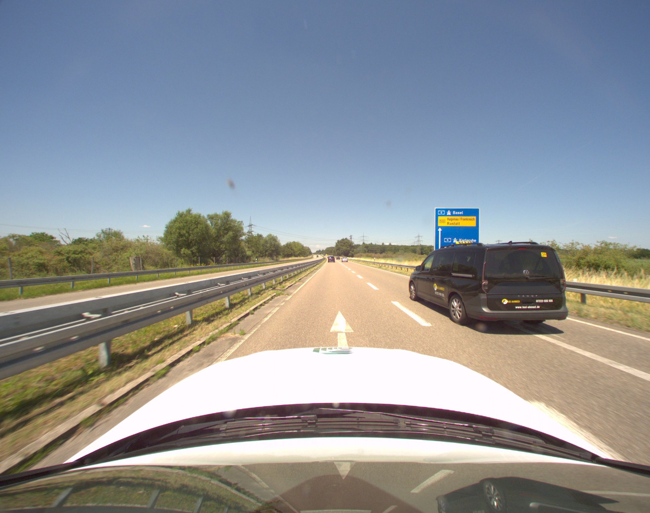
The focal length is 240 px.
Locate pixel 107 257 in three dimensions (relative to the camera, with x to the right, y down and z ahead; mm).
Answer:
(-28867, 269, 31648)

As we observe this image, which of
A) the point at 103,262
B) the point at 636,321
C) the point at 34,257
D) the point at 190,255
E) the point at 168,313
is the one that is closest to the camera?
the point at 168,313

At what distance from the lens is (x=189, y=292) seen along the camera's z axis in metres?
5.47

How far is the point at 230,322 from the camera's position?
17.9 feet

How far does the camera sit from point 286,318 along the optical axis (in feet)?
19.6

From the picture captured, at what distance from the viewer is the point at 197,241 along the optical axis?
4168 centimetres

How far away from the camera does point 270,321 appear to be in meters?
5.80

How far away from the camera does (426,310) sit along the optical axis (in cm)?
661

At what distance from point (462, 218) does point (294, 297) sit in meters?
15.0

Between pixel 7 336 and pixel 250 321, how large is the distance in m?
3.55

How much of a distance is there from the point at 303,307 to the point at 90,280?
1578 cm

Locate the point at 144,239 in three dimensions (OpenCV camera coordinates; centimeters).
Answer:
(-2557, -214, 3357)

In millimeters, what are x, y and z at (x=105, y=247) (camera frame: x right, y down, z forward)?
(-26728, -896, 29044)

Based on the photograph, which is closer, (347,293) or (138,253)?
(347,293)

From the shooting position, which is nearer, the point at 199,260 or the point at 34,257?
the point at 34,257

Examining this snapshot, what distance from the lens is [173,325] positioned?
5193mm

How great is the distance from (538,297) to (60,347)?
624 cm

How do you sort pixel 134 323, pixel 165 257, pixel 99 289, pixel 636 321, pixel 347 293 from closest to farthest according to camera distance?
pixel 134 323, pixel 636 321, pixel 347 293, pixel 99 289, pixel 165 257

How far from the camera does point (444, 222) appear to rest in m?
18.3

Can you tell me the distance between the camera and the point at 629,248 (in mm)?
29149

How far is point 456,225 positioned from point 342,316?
15623mm

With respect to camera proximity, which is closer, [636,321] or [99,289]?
[636,321]

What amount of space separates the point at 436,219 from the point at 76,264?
32567mm
